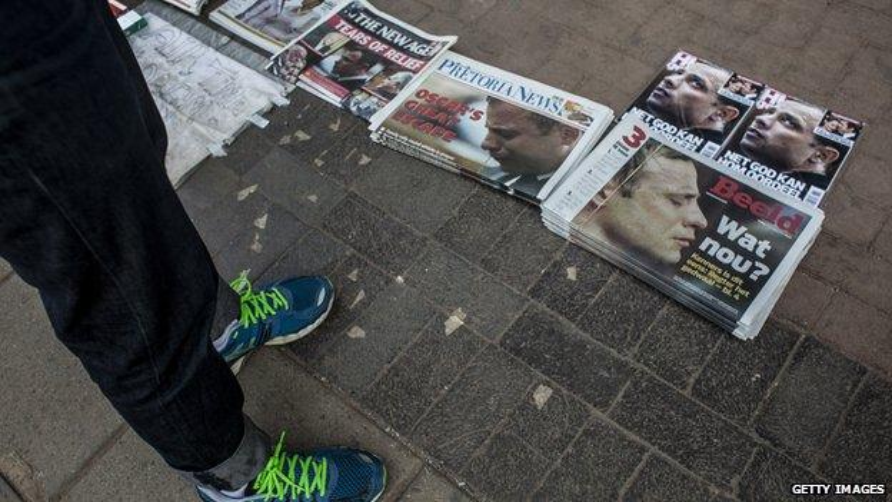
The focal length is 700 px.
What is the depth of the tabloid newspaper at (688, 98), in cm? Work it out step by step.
Opposite edges: (656, 74), (735, 128)
Real size ≈ 25.8 cm
Size in pixels = √((735 - 656)² + (128 - 74)²) = 96 px
Distance = focal length · real size / size in pixels = 700 · 25.8 / 96 = 188.1 cm
